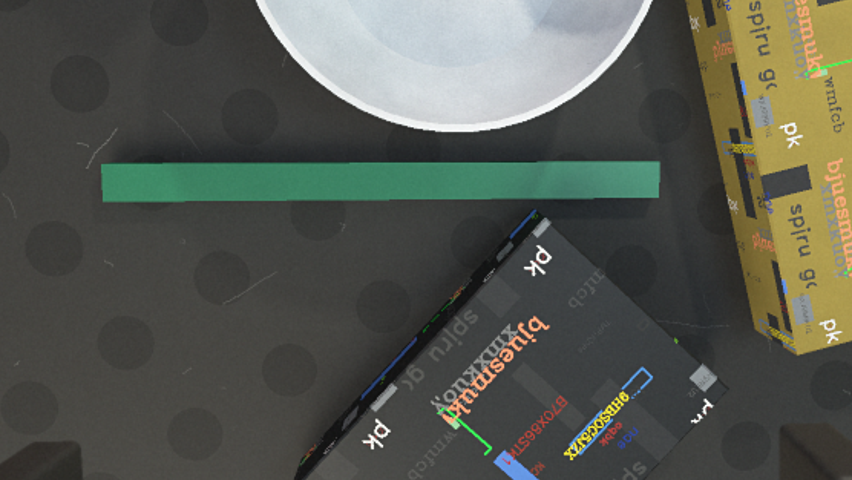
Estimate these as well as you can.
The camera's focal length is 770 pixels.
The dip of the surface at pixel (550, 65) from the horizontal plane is 60 degrees.
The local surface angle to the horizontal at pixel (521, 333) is 0 degrees.
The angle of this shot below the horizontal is 82 degrees.
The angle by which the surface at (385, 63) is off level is 49 degrees.
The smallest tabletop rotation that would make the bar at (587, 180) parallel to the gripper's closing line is 2 degrees.
